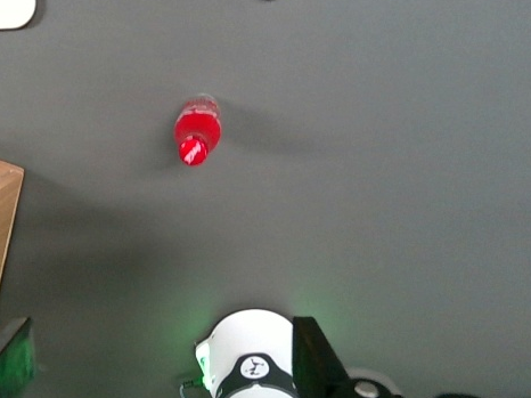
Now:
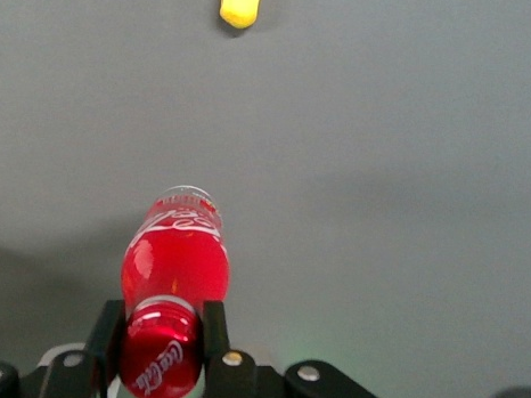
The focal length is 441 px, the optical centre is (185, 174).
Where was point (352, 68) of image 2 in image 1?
[375, 36]
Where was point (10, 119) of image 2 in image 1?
[62, 64]
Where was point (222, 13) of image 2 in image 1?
out of view
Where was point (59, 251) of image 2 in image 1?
[98, 186]
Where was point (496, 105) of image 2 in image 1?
[508, 79]
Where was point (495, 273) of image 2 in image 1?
[490, 235]
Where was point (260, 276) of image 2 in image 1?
[274, 222]
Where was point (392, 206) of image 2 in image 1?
[400, 167]
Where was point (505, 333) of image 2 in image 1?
[494, 291]
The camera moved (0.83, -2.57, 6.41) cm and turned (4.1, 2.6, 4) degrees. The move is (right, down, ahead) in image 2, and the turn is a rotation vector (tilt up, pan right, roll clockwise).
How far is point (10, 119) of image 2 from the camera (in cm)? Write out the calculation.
Match in image 1: (62, 64)
Lens distortion: small
Corrected for the turn = (62, 64) rotated by (-4.1, -2.6, -4) degrees = (36, 105)
Shift in x = 36 - 10 = 26 px
Pixels from centre = 36 - 185 = -149 px
Depth = (focal length · move right - pixels from centre · move ahead) / shift = (441 · 0.83 - (-149) · 6.41) / 26 = (366.03 - (-955.09)) / 26 = 1321.12 / 26 = 50.8 cm
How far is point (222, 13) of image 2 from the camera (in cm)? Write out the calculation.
Match in image 1: out of view, so can't triangulate
Depth ≈ 45.6 cm
